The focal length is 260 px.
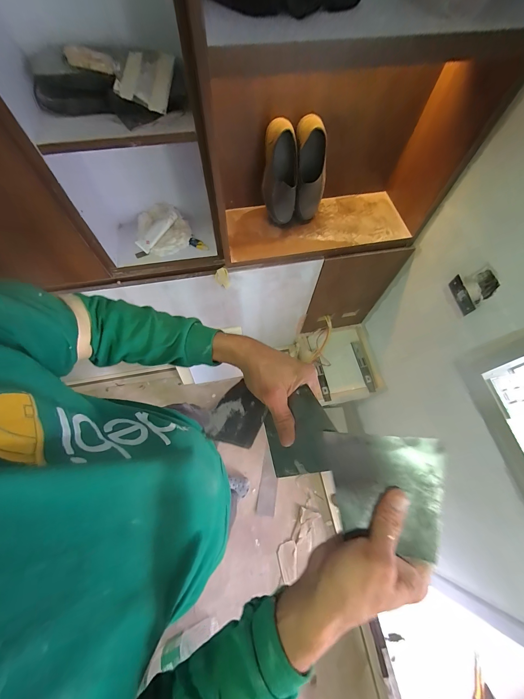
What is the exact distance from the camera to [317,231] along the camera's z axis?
947mm

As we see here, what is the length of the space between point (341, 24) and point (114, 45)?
46.3 cm

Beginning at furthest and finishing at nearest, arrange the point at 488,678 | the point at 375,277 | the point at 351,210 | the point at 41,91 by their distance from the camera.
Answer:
the point at 488,678 > the point at 375,277 > the point at 351,210 > the point at 41,91

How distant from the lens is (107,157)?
58.7 centimetres

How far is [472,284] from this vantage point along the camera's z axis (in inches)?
29.50

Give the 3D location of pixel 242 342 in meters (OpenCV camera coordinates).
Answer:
(-0.024, -0.009, 0.319)

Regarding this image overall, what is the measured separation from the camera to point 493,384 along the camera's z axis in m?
0.76

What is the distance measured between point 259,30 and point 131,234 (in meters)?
0.70

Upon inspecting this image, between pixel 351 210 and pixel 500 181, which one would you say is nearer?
pixel 500 181

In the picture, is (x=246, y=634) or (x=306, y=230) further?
(x=306, y=230)

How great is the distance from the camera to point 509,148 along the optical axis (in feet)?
2.16

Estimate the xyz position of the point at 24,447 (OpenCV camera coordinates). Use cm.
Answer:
(-17.7, 7.3, 19.7)

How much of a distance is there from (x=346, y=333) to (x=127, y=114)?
1.25 m

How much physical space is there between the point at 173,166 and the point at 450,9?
0.63 metres

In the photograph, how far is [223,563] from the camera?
108.3 cm

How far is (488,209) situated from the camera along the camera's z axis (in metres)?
0.75

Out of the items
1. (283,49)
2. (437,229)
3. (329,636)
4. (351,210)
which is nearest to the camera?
(329,636)

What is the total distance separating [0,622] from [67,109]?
2.827 feet

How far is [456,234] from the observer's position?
0.84 meters

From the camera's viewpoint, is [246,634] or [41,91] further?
[41,91]

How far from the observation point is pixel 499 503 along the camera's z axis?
85.7 centimetres

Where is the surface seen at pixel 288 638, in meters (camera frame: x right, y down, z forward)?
(0.022, 0.242, 0.221)

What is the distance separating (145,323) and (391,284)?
1.11 metres
